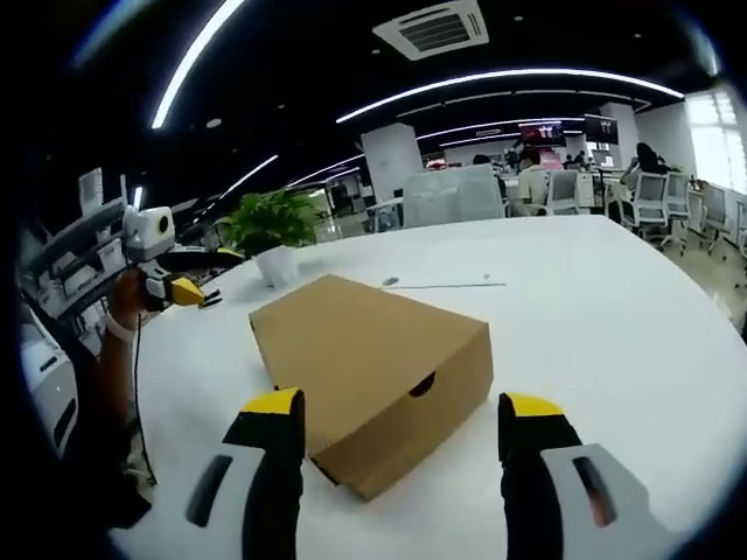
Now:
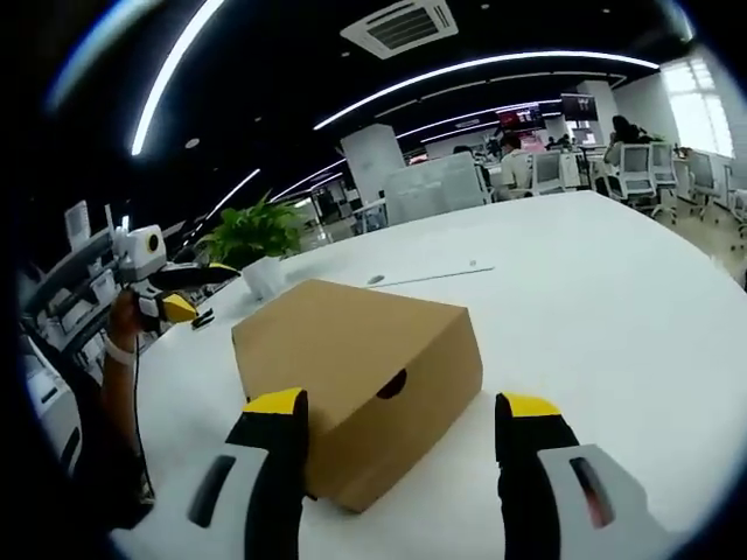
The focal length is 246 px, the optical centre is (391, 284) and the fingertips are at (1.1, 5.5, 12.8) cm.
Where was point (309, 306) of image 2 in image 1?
[330, 302]
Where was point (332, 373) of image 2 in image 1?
[353, 373]
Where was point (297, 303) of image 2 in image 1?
[316, 298]
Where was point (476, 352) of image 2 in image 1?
[490, 364]
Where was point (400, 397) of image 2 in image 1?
[424, 397]
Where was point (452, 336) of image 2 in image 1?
[472, 349]
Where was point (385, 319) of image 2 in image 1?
[410, 325]
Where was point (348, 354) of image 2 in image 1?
[374, 355]
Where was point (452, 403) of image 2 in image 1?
[461, 407]
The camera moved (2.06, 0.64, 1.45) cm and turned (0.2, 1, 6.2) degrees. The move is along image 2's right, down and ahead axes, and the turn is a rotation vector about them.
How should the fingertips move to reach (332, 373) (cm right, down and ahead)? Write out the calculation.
In image 1: (353, 373)
Lens distortion: too large to triangulate
Depth by eye ≈ 14.9 cm
Right of the camera ≈ -3.9 cm
Down from the camera ≈ 5.8 cm
From the fingertips = (right, down, depth) − fingertips = (-3.9, 5.8, 14.9) − (1.1, 5.5, 12.8) = (-5.0, 0.3, 2.1) cm
If I closed now, would that point be between the fingertips? no
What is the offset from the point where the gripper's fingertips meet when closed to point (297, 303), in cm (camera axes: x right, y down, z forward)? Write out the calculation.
In image 1: (316, 298)
Lens distortion: too large to triangulate
Depth by eye ≈ 30.5 cm
Right of the camera ≈ -12.4 cm
Down from the camera ≈ 2.5 cm
From the fingertips = (right, down, depth) − fingertips = (-12.4, 2.5, 30.5) − (1.1, 5.5, 12.8) = (-13.5, -3.0, 17.7) cm
If I closed now, would that point be between the fingertips? no
